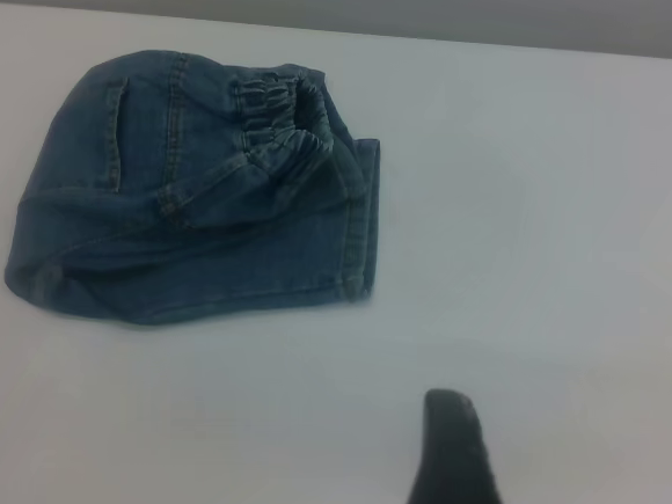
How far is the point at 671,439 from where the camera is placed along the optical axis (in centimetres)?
43.9

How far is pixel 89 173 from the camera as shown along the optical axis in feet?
1.698

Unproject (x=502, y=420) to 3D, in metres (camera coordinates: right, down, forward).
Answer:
(0.105, 0.106, 0.448)

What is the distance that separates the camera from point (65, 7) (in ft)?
2.673

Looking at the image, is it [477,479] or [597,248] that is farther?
[597,248]

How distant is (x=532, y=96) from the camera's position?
25.42 inches

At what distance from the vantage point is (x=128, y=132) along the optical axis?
0.535m

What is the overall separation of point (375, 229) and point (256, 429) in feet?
0.590

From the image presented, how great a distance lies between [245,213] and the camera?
1.628 ft

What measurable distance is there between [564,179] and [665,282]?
0.117 metres

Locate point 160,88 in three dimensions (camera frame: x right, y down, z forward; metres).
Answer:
(-0.137, -0.127, 0.551)

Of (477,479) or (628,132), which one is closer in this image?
(477,479)

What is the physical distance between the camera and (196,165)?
20.13 inches

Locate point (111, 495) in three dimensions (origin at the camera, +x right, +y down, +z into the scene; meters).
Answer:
(-0.133, 0.144, 0.422)

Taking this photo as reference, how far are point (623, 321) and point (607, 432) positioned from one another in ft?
0.286

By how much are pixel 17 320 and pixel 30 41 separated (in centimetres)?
34.2

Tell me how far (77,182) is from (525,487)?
367 mm

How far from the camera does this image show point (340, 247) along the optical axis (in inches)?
20.58

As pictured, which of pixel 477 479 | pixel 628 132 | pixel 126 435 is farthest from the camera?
pixel 628 132

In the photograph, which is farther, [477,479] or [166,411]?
[166,411]

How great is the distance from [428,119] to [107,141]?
0.274 m

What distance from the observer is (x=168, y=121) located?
1.762 feet

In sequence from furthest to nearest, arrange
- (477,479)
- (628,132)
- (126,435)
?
(628,132), (126,435), (477,479)
